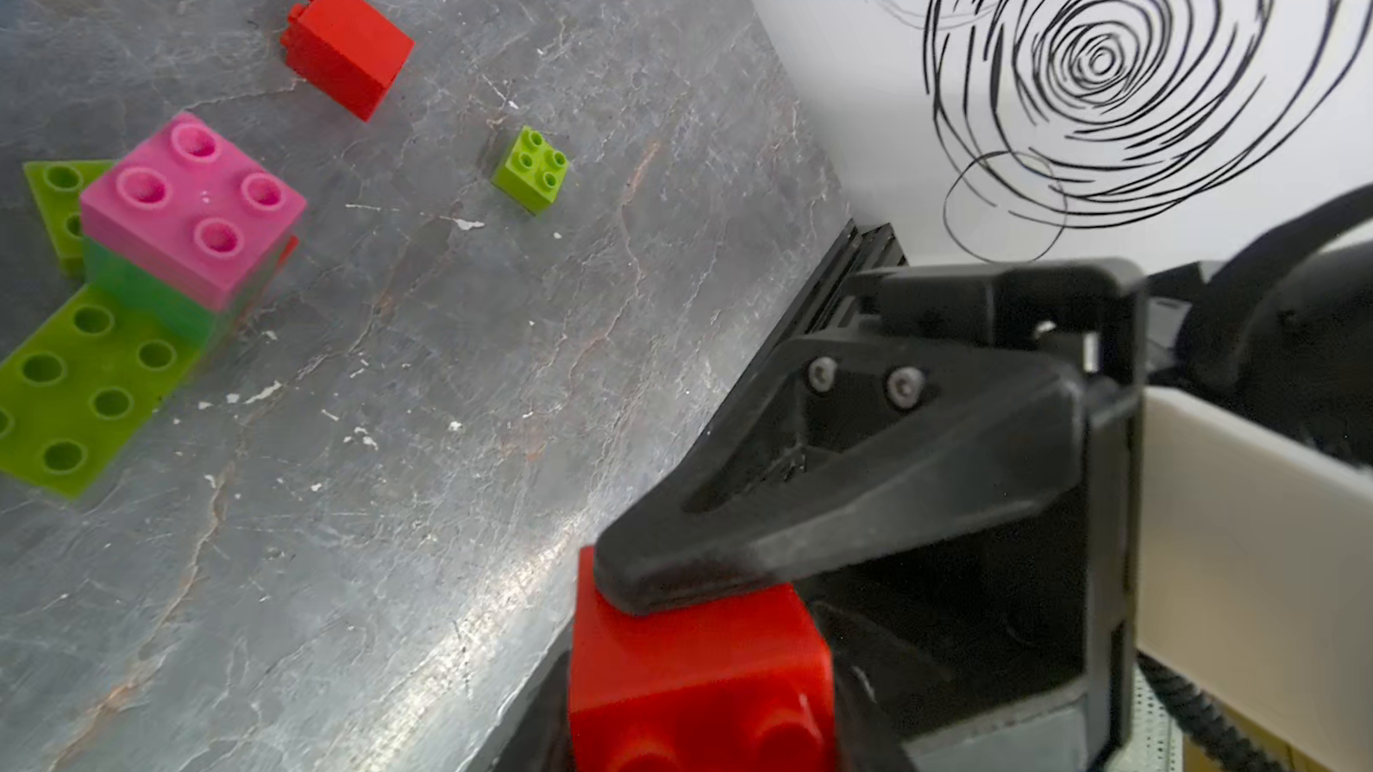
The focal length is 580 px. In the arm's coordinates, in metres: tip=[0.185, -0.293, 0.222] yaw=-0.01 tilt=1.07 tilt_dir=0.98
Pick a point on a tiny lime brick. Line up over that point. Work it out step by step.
Tiny lime brick: pixel (528, 177)
Where the gripper would land: (330, 628)
Error right in the image: about 0.050 m
Error up in the image: about 0.218 m
Image right, in the arm's axes = (cos(yaw), sin(yaw)) = (cos(-0.01), sin(-0.01)) = (1.000, -0.010)
Image up, in the arm's axes = (-sin(yaw), cos(yaw)) = (0.010, 1.000)
Move = error right * image right + error up * image up = 0.050 * (1.000, -0.010) + 0.218 * (0.010, 1.000) = (0.052, 0.217) m
Target = tip + move = (0.185, -0.293) + (0.052, 0.217) = (0.237, -0.076) m
Distance to move = sqrt(0.052^2 + 0.217^2) = 0.223 m
Lined up before the move (within 0.02 m)? 0.223 >= 0.02, so no
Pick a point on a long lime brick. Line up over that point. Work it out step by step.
Long lime brick: pixel (45, 422)
Where the gripper would land: (330, 628)
Error right in the image: about -0.093 m
Error up in the image: about 0.054 m
Image right, in the arm's axes = (cos(yaw), sin(yaw)) = (cos(-0.01), sin(-0.01)) = (1.000, -0.010)
Image up, in the arm's axes = (-sin(yaw), cos(yaw)) = (0.010, 1.000)
Move = error right * image right + error up * image up = -0.093 * (1.000, -0.010) + 0.054 * (0.010, 1.000) = (-0.092, 0.055) m
Target = tip + move = (0.185, -0.293) + (-0.092, 0.055) = (0.093, -0.238) m
Distance to move = sqrt((-0.092)^2 + 0.055^2) = 0.107 m
Lined up before the move (within 0.02 m)? 0.107 >= 0.02, so no
